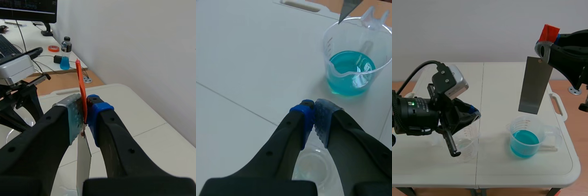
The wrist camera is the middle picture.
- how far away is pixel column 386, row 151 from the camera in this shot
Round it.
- 6 cm
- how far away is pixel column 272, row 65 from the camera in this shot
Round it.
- 31 cm
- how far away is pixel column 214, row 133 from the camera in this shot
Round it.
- 27 cm
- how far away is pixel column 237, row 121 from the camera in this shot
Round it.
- 28 cm
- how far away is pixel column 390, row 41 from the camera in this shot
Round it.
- 22 cm
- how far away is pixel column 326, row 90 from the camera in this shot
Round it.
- 27 cm
